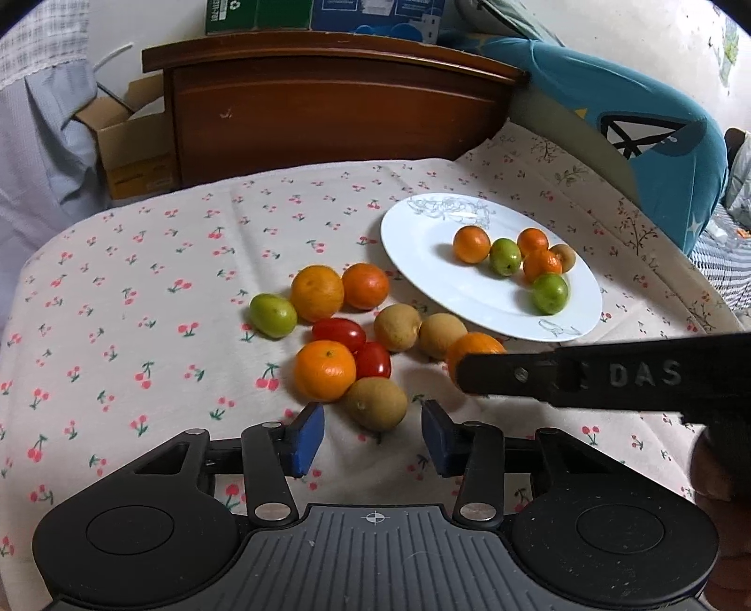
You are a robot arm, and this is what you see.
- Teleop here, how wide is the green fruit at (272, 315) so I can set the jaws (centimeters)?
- 3.1 centimeters
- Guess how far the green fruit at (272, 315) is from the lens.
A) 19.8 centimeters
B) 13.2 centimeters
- A
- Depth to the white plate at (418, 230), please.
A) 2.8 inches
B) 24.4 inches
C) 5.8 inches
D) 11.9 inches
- D
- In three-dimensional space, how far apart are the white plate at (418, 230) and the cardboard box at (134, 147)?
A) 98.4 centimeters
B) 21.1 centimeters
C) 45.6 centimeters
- C
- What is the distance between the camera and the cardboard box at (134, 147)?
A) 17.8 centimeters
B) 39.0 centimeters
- B
